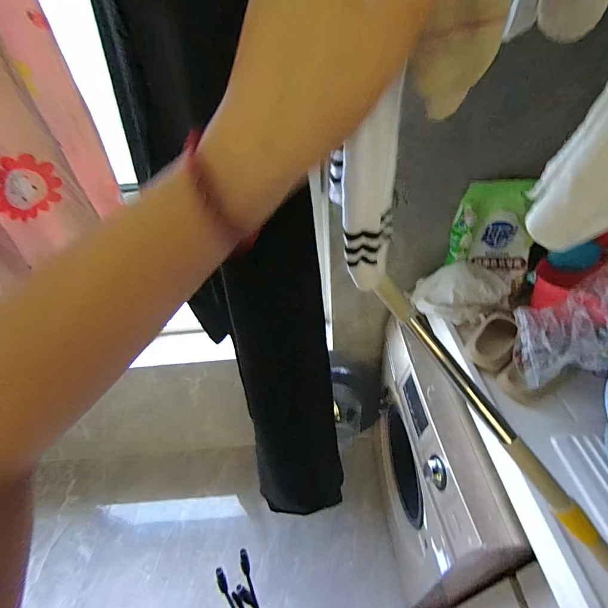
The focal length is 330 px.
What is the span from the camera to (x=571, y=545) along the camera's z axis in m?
0.491

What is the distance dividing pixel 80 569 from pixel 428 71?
179.9cm

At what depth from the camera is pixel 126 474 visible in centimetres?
162.3

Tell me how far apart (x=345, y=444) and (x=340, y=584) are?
49.6cm

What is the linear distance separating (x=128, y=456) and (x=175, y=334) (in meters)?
0.813

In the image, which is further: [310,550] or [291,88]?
[310,550]

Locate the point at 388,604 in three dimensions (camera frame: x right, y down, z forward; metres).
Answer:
(0.281, 0.999, 1.115)

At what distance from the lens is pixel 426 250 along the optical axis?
3.096 ft

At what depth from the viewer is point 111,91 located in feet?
1.506

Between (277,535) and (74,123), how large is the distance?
1.425 meters

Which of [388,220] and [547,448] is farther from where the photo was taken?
[547,448]

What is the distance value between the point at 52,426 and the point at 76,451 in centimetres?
171.6

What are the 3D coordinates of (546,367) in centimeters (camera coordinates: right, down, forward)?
(45.7, 11.9, 63.0)

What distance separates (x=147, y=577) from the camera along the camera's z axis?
123.7cm

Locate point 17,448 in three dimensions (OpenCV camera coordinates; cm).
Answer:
(-14.8, 7.4, 17.3)

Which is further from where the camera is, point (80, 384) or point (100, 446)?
point (100, 446)

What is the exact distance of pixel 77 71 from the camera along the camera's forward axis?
42.2cm

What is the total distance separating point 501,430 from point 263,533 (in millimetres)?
1208

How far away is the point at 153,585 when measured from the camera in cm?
121.8

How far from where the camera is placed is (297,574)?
1192 millimetres

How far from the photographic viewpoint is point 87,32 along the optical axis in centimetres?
41.5

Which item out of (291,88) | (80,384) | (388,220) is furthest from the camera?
(388,220)

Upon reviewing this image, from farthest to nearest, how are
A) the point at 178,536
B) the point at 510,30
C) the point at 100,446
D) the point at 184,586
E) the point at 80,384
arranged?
the point at 100,446 → the point at 178,536 → the point at 184,586 → the point at 510,30 → the point at 80,384
